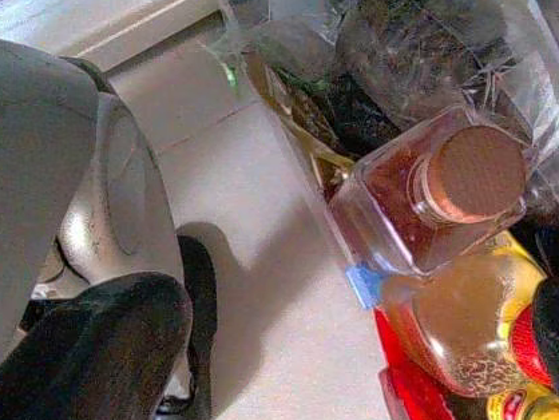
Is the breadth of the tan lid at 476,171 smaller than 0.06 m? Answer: Yes.
